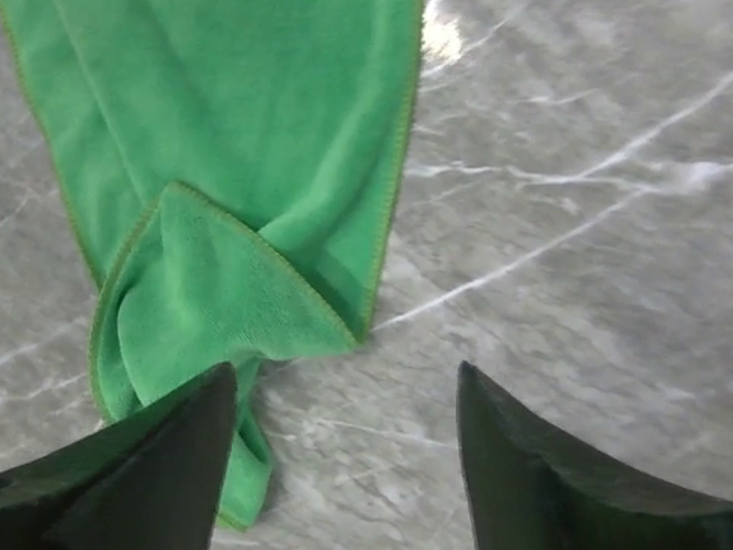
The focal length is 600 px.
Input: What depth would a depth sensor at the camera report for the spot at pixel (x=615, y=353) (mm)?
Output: Roughly 288 millimeters.
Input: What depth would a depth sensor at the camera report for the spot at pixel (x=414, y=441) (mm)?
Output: Roughly 322 millimeters.
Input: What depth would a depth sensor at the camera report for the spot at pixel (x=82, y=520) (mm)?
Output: Roughly 69 millimeters.
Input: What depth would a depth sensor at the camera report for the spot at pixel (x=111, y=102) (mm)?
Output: Roughly 318 millimeters.
